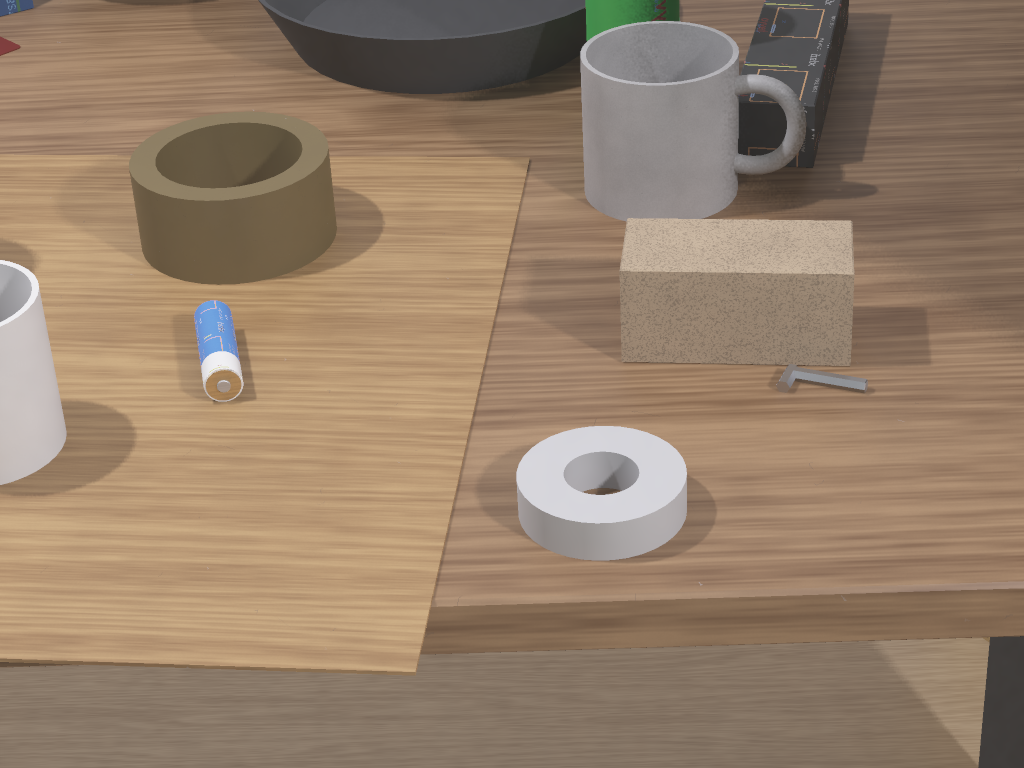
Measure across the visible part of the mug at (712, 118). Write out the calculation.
Real size ~ 11.5 cm
Edges: (582, 123), (804, 115)
Size in the image = sqrt((804 - 582)**2 + (123 - 115)**2) = 222 px
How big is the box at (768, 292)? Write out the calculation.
Real size ~ 10.6 cm
Edges: (620, 291), (853, 293)
Size in the image = sqrt((853 - 620)**2 + (293 - 291)**2) = 233 px
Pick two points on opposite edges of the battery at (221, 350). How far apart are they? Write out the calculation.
Real size ~ 1.8 cm
Edges: (199, 354), (237, 348)
Size in the image = sqrt((237 - 199)**2 + (354 - 348)**2) = 38 px
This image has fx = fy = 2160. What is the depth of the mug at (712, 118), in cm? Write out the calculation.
Distance = focal length * real size / size in the image = 2160 * 11.5 / 222 = 111.9 cm
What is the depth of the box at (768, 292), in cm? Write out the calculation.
Distance = focal length * real size / size in the image = 2160 * 10.6 / 233 = 98.3 cm
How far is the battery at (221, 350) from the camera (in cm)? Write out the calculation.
Distance = focal length * real size / size in the image = 2160 * 1.8 / 38 = 102.3 cm
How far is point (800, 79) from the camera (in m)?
1.19
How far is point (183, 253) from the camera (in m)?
1.09
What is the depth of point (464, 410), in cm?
98.7
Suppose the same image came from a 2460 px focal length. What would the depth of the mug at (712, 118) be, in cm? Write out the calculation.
Distance = focal length * real size / size in the image = 2460 * 11.5 / 222 = 127.4 cm
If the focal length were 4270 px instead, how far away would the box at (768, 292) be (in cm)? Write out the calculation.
Distance = focal length * real size / size in the image = 4270 * 10.6 / 233 = 194.3 cm
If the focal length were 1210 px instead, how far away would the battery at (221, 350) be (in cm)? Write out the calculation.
Distance = focal length * real size / size in the image = 1210 * 1.8 / 38 = 57.3 cm
